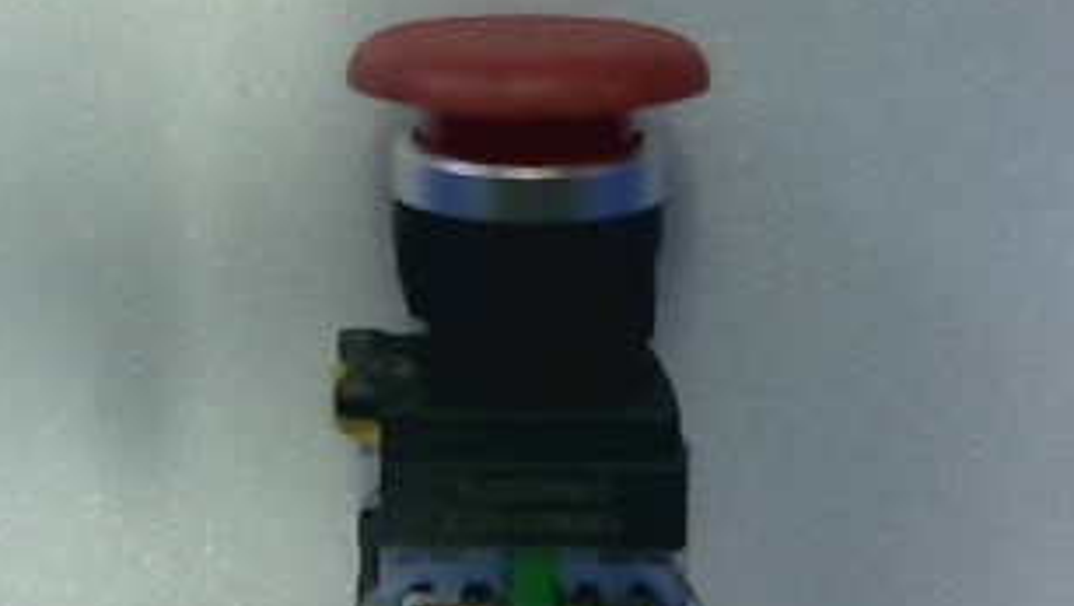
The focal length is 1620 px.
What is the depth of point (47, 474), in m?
0.201
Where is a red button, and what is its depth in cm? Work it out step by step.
Pixel: (509, 89)
Edges: (358, 89), (704, 89)
Size in pixels = 704 - 358 = 346 px
Actual size: about 3.6 cm
Distance from the camera = focal length * actual size / size in pixels = 1620 * 3.6 / 346 = 16.9 cm
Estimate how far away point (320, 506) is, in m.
0.201
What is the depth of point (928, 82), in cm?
19.4
